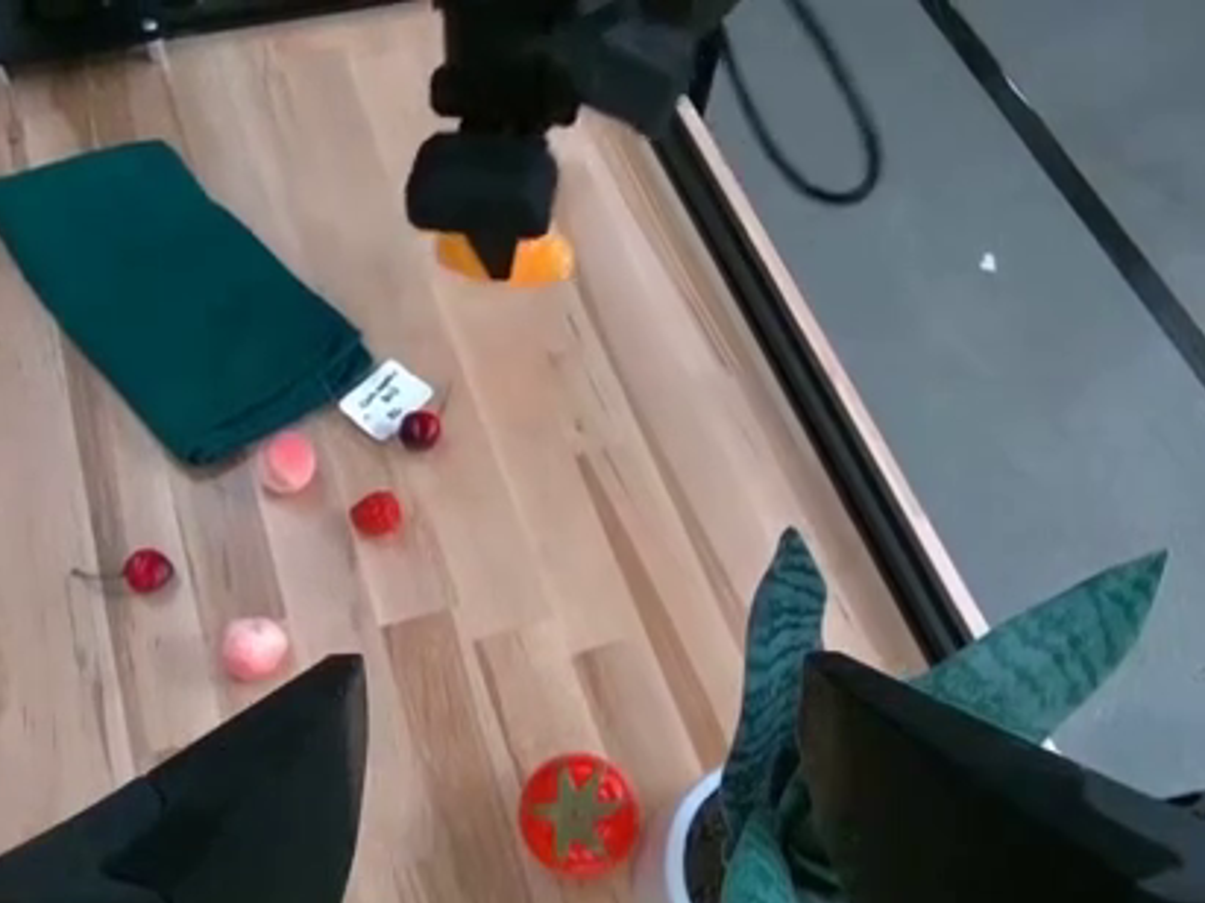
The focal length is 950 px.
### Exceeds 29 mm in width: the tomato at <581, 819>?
yes

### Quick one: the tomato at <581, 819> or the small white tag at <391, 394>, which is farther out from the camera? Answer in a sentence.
For the small white tag at <391, 394> versus the tomato at <581, 819>, the deeper object is the small white tag.

